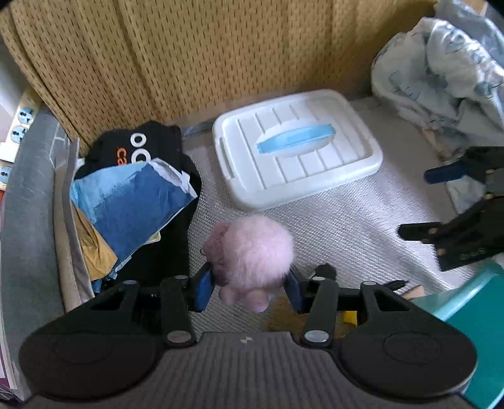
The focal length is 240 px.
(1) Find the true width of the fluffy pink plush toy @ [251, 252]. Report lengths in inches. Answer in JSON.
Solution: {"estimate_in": 2.0}
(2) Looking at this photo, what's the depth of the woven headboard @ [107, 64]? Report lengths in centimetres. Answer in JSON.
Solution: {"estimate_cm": 26.9}
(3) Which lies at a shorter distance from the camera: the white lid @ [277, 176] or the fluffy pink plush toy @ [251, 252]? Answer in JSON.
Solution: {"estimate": "fluffy pink plush toy"}
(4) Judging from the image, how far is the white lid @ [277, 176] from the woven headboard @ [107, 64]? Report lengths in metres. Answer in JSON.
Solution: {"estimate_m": 0.332}
